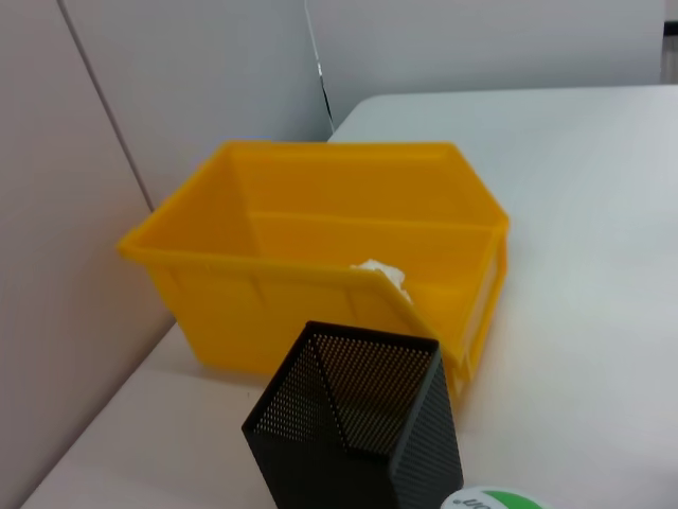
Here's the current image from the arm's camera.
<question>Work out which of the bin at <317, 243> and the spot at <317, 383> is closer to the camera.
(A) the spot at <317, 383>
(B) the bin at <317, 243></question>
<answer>A</answer>
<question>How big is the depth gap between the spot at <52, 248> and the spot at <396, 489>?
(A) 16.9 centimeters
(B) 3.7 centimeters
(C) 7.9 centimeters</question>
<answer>A</answer>
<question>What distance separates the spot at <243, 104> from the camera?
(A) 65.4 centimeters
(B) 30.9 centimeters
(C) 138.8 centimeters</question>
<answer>A</answer>
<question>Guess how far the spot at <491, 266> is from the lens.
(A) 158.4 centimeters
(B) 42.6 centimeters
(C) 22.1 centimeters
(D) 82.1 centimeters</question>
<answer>B</answer>
